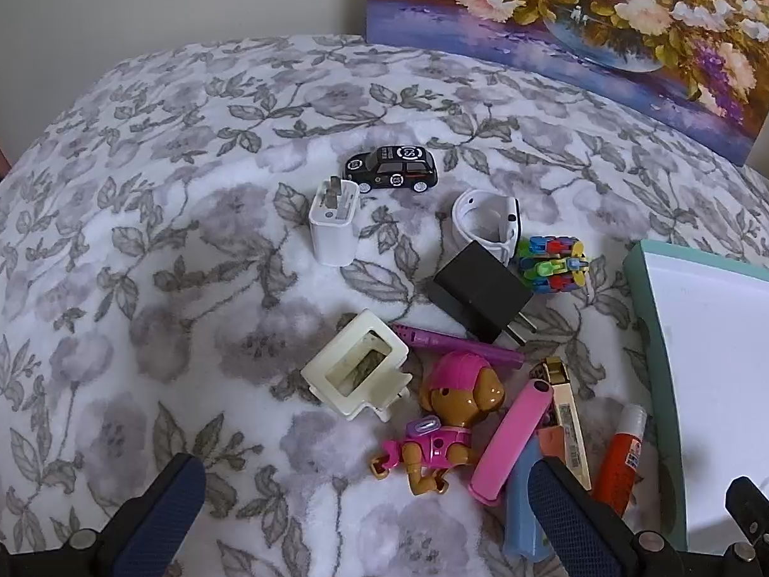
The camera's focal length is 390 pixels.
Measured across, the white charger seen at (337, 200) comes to 2.8 centimetres.
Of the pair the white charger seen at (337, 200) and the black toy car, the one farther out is the black toy car.
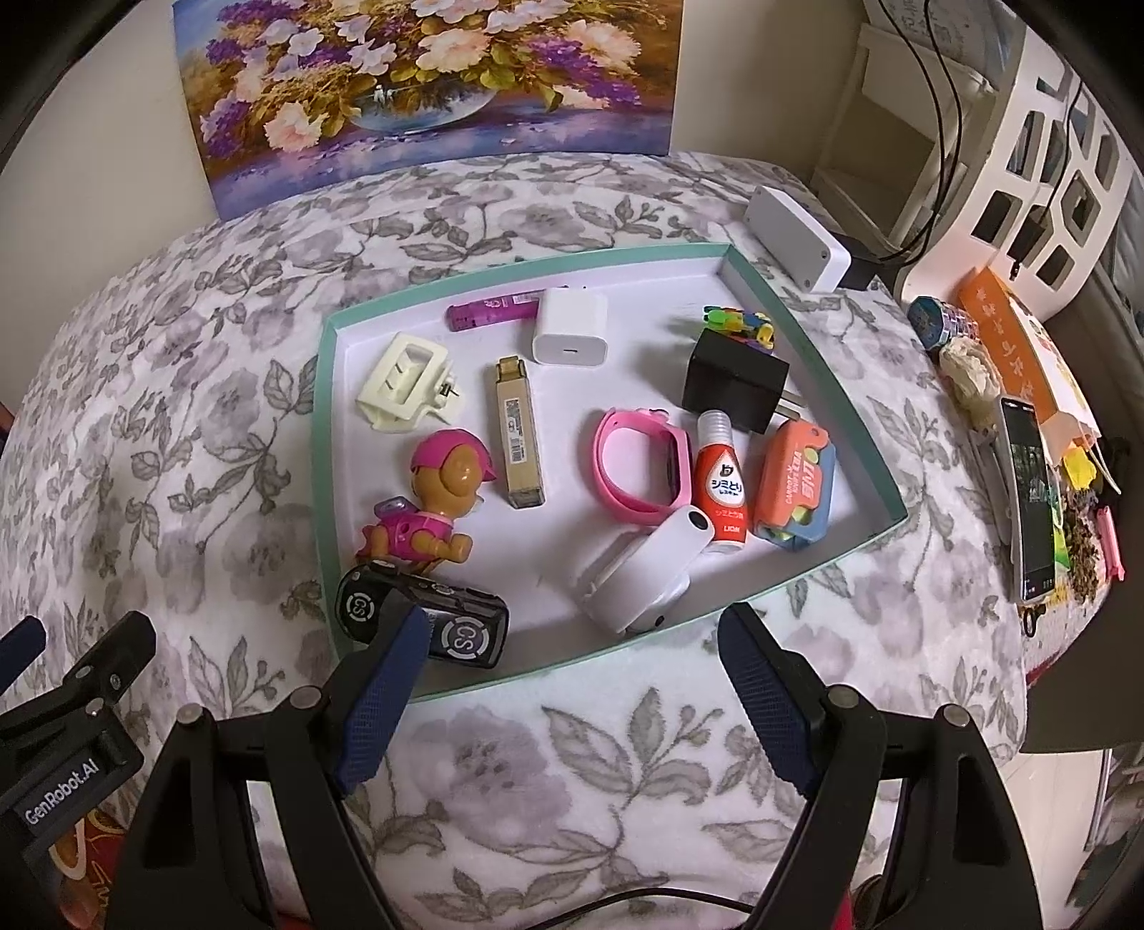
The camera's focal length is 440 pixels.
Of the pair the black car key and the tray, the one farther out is the tray.
